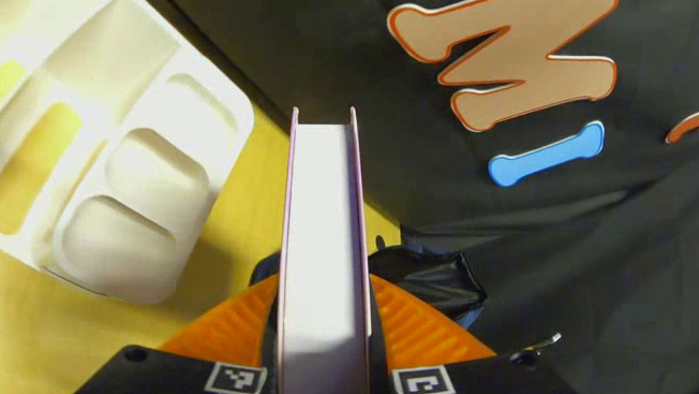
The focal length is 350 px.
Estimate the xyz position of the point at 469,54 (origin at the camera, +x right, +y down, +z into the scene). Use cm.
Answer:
(16.1, -20.4, 39.4)

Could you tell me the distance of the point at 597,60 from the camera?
37.8cm

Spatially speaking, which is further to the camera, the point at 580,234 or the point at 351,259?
the point at 580,234

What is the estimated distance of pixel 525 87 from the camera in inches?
17.93

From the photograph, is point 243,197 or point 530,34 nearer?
point 530,34

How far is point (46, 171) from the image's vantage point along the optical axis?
10.74 inches

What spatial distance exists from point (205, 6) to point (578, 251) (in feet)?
4.529

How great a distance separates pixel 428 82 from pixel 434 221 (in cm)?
59.5

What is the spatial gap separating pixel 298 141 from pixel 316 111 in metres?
0.449

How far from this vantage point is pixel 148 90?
23.3 centimetres

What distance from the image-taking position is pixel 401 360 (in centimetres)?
9.1

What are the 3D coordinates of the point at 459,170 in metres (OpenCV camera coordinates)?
(0.239, -0.059, 0.719)

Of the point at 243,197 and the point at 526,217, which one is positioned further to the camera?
the point at 526,217

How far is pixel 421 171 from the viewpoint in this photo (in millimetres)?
724

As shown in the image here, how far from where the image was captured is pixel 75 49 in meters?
0.238

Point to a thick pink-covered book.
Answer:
(322, 274)

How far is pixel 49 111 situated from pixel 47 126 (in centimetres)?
2.1

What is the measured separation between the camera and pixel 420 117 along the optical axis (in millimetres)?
559
